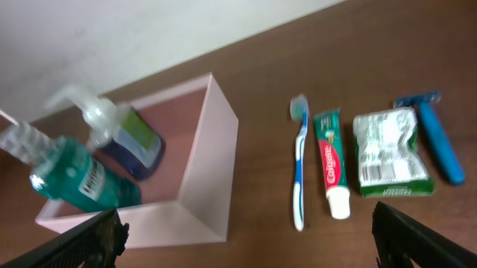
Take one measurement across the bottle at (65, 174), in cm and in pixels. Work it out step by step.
Real span ≈ 6.7 cm
Opposite edges: (48, 197), (86, 148)
Apparent span = √((86 − 48)² + (197 − 148)²) = 62 px
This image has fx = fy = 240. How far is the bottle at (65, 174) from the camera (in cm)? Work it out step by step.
Depth = focal length × real span ÷ apparent span = 240 × 6.7 ÷ 62 = 25.9 cm
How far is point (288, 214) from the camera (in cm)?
25.1
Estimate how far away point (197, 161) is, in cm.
23.9
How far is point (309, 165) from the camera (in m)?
0.280
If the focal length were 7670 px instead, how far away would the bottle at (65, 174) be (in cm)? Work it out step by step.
Depth = focal length × real span ÷ apparent span = 7670 × 6.7 ÷ 62 = 828.9 cm
